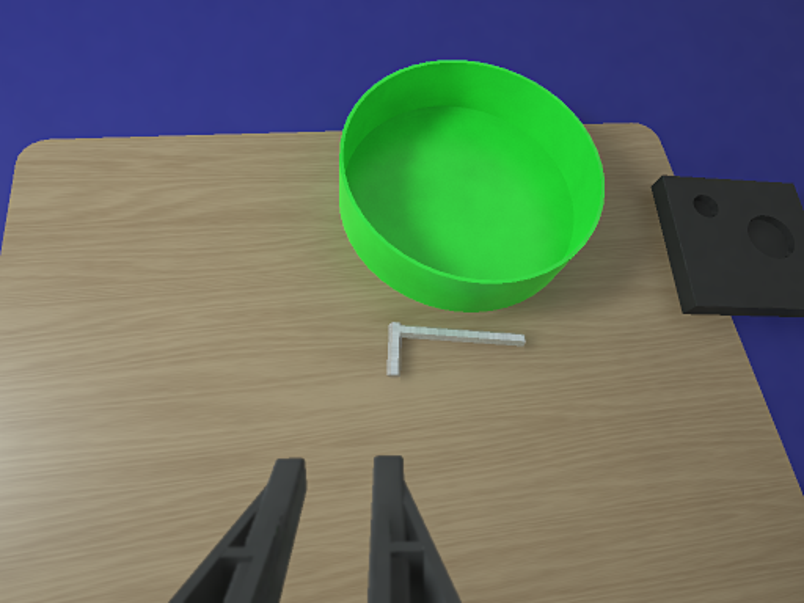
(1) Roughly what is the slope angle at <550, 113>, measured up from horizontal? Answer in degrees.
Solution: 90
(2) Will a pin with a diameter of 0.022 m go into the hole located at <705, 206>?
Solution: No
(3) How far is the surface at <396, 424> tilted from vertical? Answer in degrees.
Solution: 90
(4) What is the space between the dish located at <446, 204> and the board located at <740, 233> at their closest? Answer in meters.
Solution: 0.055
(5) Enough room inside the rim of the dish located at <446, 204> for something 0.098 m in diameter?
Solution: Yes
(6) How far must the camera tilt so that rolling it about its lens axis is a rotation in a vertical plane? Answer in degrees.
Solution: 66
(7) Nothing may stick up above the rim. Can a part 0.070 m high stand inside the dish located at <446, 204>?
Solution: No
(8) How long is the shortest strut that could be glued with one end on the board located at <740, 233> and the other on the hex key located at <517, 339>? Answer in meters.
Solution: 0.098
